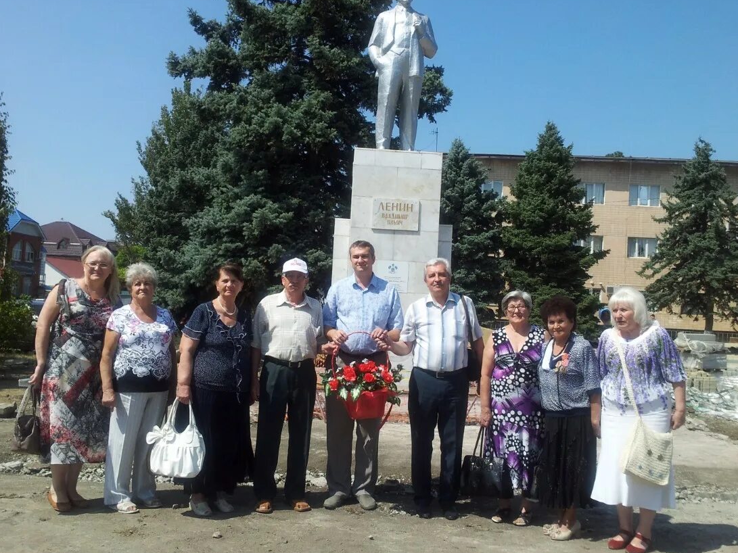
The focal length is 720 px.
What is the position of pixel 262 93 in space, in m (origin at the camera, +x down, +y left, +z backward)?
(-4.11, 2.38, -16.13)

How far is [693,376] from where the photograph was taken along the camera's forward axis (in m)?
14.5

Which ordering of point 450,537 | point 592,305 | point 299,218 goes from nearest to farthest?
1. point 450,537
2. point 299,218
3. point 592,305

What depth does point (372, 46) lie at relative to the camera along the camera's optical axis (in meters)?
10.2

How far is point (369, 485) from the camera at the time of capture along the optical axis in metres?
4.99

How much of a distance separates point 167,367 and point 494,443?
217 centimetres

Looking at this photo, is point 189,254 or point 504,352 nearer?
point 504,352

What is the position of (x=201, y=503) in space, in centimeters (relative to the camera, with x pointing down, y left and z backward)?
(144, 106, -461)

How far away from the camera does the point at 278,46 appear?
55.9 feet

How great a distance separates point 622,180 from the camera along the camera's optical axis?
35.5 meters

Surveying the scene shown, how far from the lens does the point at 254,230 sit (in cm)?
1556

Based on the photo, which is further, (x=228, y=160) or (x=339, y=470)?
(x=228, y=160)

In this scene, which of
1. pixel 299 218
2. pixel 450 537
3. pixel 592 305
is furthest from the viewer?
pixel 592 305

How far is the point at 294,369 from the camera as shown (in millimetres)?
4721

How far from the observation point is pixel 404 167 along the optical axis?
10168 millimetres

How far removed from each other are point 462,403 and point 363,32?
1366cm

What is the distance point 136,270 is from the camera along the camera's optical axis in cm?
469

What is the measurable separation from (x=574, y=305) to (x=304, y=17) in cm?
1340

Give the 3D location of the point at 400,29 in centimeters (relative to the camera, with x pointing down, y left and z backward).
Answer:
(-345, -43, -1000)

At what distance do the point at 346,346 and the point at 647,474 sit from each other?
2.01 meters

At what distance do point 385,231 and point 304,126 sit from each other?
20.9ft

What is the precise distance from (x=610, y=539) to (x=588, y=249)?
20.5 m

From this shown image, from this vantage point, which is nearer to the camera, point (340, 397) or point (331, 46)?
point (340, 397)
